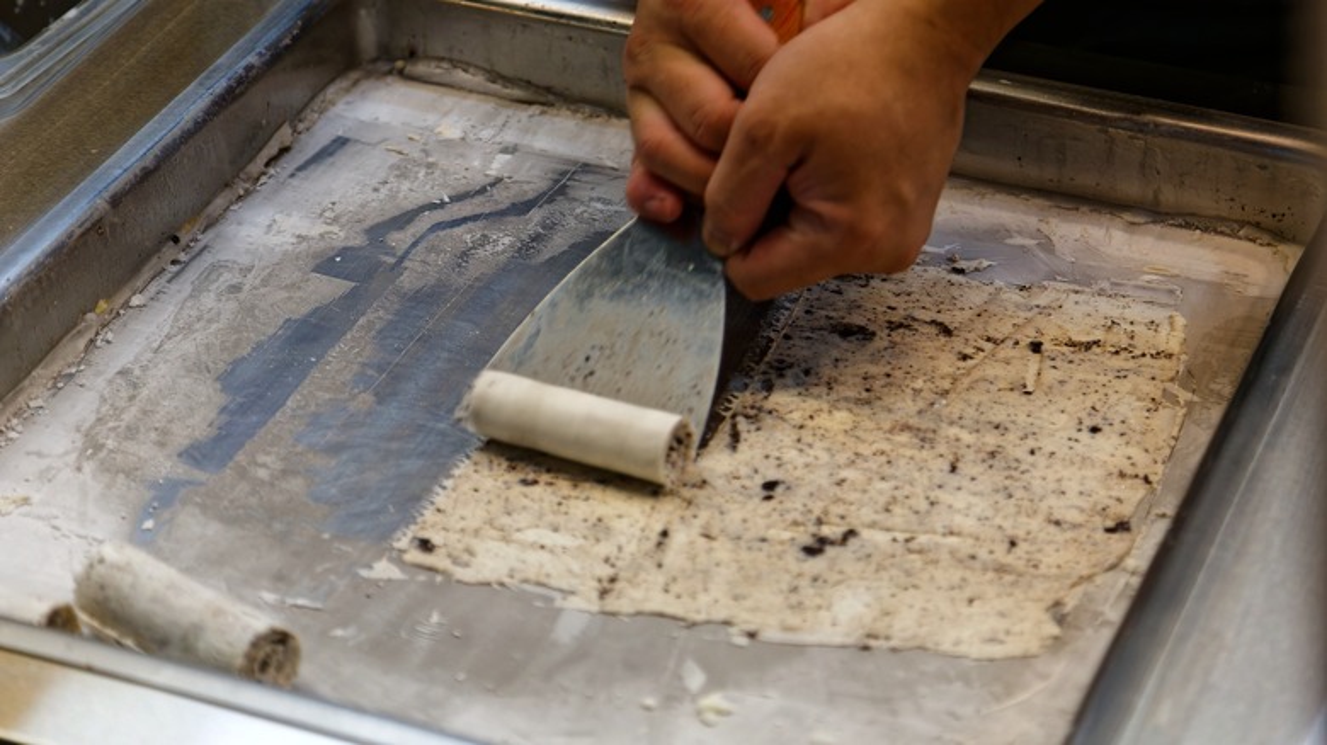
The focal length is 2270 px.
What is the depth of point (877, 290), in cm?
94.9
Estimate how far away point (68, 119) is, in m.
1.03
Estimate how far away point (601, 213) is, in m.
1.01
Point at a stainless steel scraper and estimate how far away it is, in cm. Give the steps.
Position in the image: (632, 324)
Opposite edges: (492, 369), (727, 291)
Apparent size = √((727 − 492)² + (369 − 291)²) = 248 px
Actual size ≈ 9.5 cm
Distance from the camera = focal length × actual size ÷ apparent size = 2270 × 9.5 ÷ 248 = 87.0 cm
